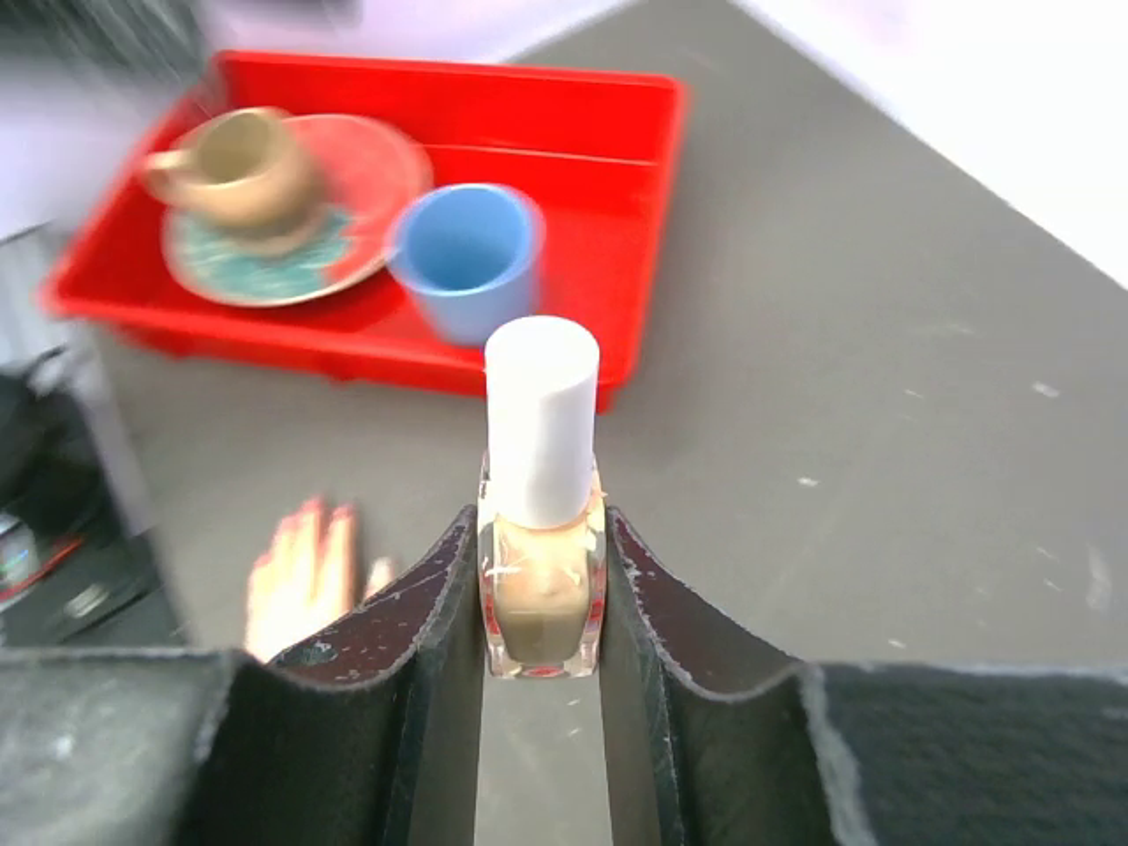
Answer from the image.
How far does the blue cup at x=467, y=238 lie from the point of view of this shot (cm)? The depth is 45.9 centimeters.
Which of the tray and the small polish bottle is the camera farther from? It's the tray.
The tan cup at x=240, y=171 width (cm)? Somewhere near 9.9 centimeters.
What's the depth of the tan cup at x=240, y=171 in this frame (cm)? Close to 54.8 centimeters.
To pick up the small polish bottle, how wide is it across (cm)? Somewhere near 2.0 centimeters.
